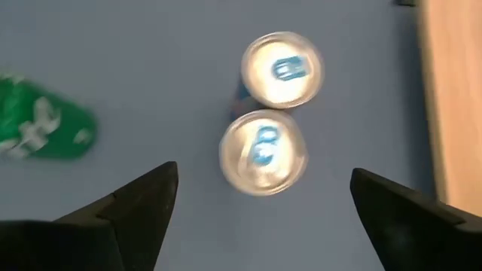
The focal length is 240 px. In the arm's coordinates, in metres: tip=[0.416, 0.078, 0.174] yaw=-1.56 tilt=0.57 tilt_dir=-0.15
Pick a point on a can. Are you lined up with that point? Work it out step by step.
Can: at (263, 153)
Where the gripper would land: (254, 181)
Error right in the picture ~ 0.005 m
Error up in the picture ~ 0.016 m
Picture right, in the arm's axes = (cos(yaw), sin(yaw)) = (cos(-1.56), sin(-1.56)) = (0.011, -1.000)
Picture up, in the arm's axes = (-sin(yaw), cos(yaw)) = (1.000, 0.011)
Move = error right * picture right + error up * picture up = 0.005 * (0.011, -1.000) + 0.016 * (1.000, 0.011) = (0.016, -0.005) m
Goal = tip + move = (0.416, 0.078) + (0.016, -0.005) = (0.432, 0.073) m
Distance to move = sqrt(0.016**2 + (-0.005)**2) = 0.017 m
Lined up (within 0.02 m)? 0.017 < 0.02, so yes
